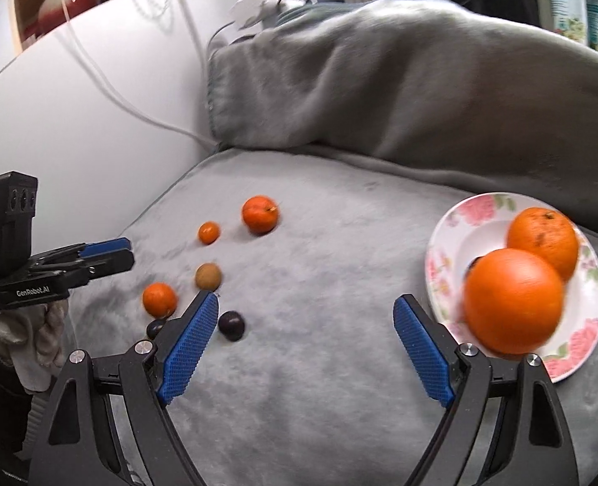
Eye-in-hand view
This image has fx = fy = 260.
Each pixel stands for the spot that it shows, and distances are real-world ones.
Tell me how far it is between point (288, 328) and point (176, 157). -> 396 millimetres or so.
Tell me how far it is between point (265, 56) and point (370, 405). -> 416 millimetres or so.
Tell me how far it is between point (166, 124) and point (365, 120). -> 347 millimetres or so.
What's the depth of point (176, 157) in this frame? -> About 432 millimetres.
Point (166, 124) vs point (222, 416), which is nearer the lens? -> That would be point (222, 416).
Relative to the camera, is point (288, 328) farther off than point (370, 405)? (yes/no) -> Yes.
